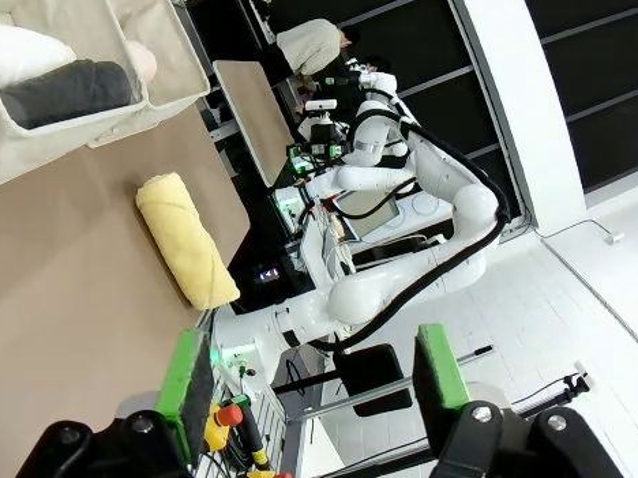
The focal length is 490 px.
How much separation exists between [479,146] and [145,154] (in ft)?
13.180

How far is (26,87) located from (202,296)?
41.5cm

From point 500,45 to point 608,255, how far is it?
1970mm

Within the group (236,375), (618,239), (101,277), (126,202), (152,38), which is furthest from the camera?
(618,239)

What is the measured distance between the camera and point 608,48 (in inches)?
147.76

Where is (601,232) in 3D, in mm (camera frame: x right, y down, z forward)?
(2539, -34, 3953)

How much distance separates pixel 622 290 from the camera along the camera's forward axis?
10.522 feet

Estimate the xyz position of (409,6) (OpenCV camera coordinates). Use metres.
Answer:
(0.780, -1.965, 3.831)

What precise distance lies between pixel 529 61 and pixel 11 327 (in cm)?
430.0

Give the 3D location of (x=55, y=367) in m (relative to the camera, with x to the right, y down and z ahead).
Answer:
(-0.257, 0.129, 0.428)

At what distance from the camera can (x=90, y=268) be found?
0.542m

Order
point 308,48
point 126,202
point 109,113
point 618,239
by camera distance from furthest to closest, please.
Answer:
point 618,239 > point 308,48 > point 126,202 > point 109,113

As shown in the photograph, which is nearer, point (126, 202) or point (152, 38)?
point (126, 202)

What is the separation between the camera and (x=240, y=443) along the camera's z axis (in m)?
0.973

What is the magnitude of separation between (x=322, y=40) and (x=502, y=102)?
5.486 feet

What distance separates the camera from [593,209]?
14.051 ft

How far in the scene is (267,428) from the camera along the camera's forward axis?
117.2 cm

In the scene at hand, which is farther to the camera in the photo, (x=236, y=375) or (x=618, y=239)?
(x=618, y=239)

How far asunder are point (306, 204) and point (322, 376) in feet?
4.059

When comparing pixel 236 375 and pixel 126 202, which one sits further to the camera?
pixel 236 375

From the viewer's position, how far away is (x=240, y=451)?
96.1 centimetres

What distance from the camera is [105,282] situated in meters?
0.565

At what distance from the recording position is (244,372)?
109.6 centimetres
